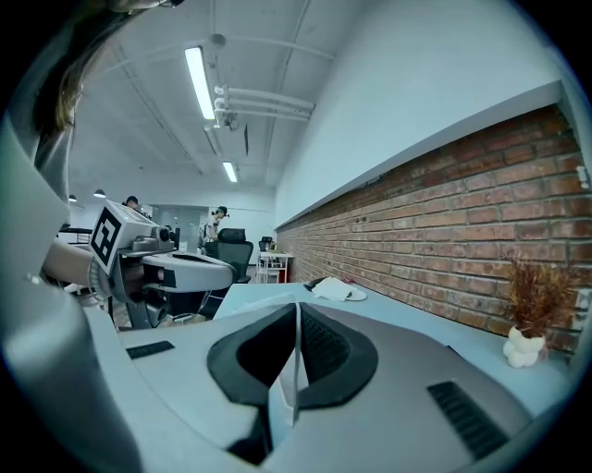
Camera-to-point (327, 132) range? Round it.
~1.1m.
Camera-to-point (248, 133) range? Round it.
~2.4m.
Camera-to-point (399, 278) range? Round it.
~0.6m.
